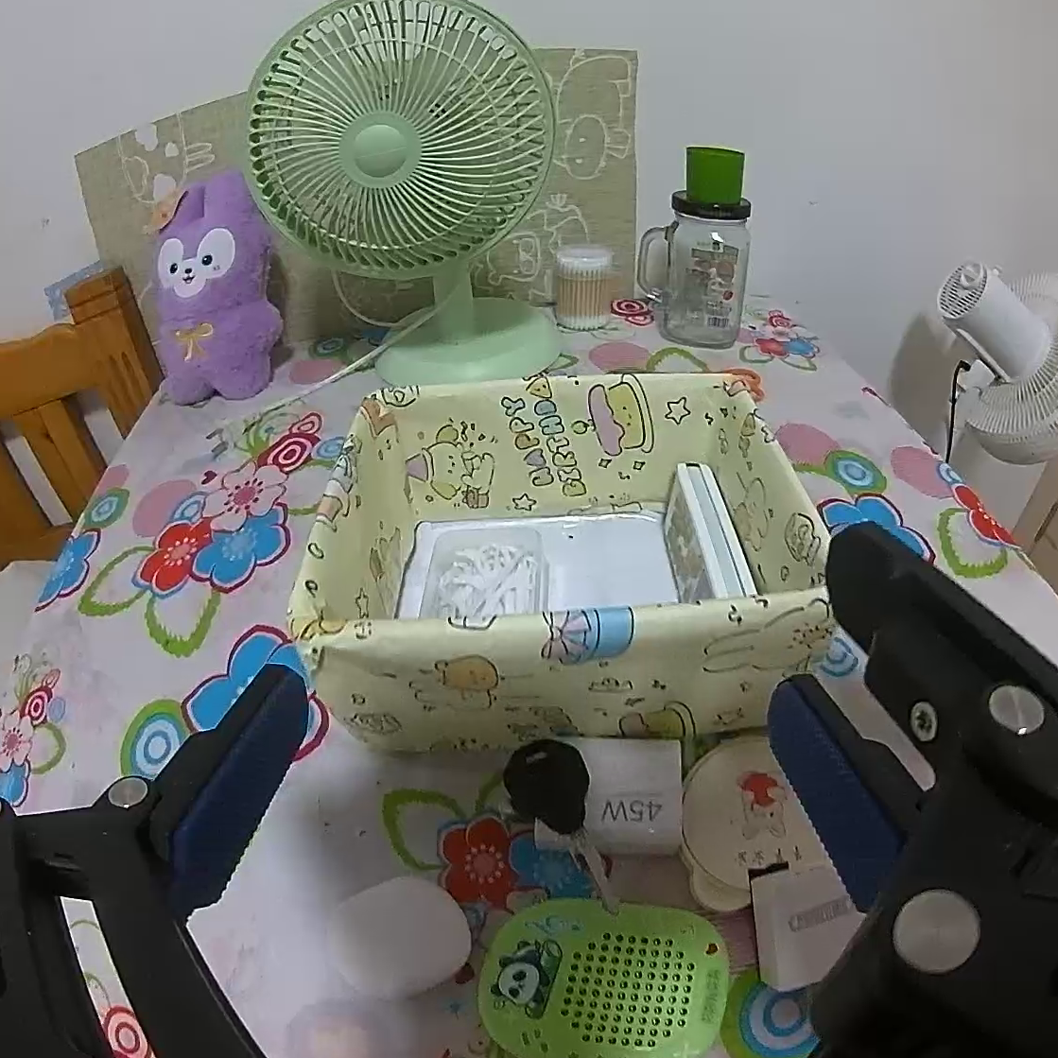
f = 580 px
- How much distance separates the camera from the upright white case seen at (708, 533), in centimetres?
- 26.7 centimetres
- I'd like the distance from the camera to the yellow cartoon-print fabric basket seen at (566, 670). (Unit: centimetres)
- 18.5 centimetres
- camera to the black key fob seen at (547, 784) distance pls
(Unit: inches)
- 7.8 inches
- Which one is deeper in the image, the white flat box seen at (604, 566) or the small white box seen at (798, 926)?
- the white flat box
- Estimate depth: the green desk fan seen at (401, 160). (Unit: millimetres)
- 307 millimetres
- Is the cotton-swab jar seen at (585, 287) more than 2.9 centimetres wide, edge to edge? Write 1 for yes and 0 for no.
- 1
